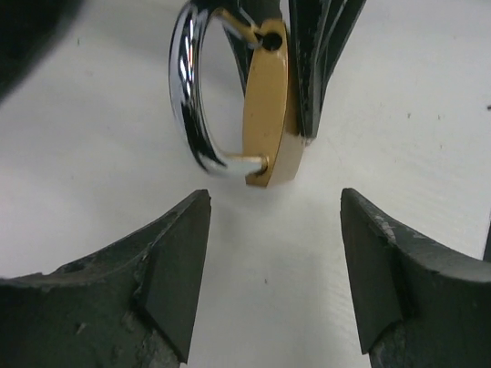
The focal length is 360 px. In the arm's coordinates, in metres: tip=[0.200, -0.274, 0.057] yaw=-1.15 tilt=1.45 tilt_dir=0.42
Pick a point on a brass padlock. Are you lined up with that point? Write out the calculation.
Brass padlock: at (268, 162)
Where the gripper would land, going straight down: (274, 196)
Error right in the image ≈ -0.003 m
Error up in the image ≈ 0.009 m
Image right, in the arm's axes = (cos(yaw), sin(yaw)) = (cos(-1.15), sin(-1.15)) = (0.408, -0.913)
Image up, in the arm's axes = (-sin(yaw), cos(yaw)) = (0.913, 0.408)
Move = error right × image right + error up × image up = -0.003 × (0.408, -0.913) + 0.009 × (0.913, 0.408) = (0.007, 0.006) m
Target = tip + move = (0.200, -0.274) + (0.007, 0.006) = (0.207, -0.268) m
Distance to move = √(0.007² + 0.006²) = 0.009 m
Lined up (within 0.02 m)? 0.009 < 0.02, so yes
